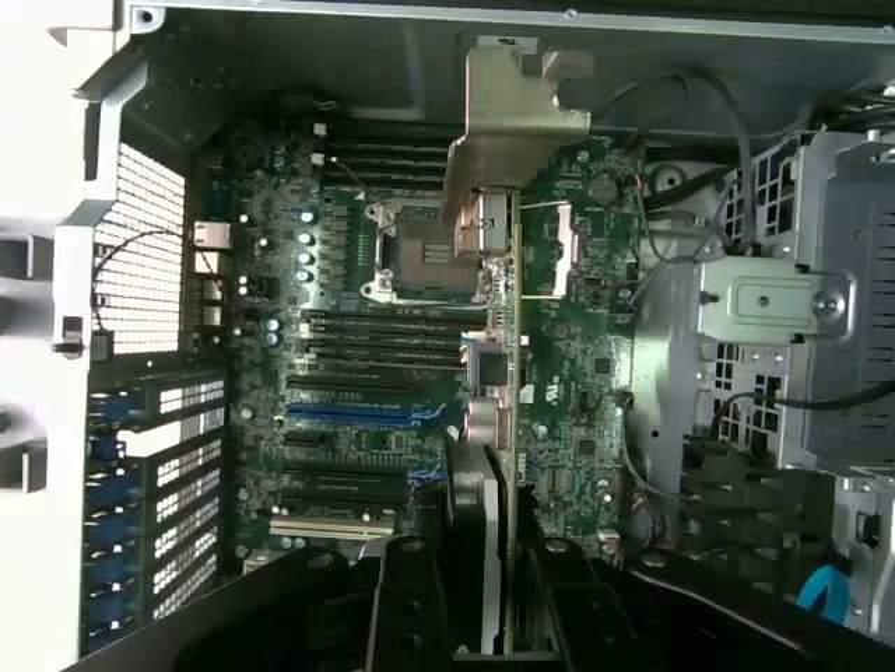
When you look at this picture and think about how far things are from the camera, which would you say is nearer, the motherboard seen at <361, 314> or the silver metal bracket seen at <757, 301>?
1) the motherboard
2) the silver metal bracket
2
Hey, how wide's the silver metal bracket seen at <757, 301>?
1) 3.5 in
2) 1.9 in
2
how long is the silver metal bracket seen at <757, 301> actually, not in the image
1) 1.1 in
2) 3.4 in
3) 0.6 in
4) 1.9 in
2
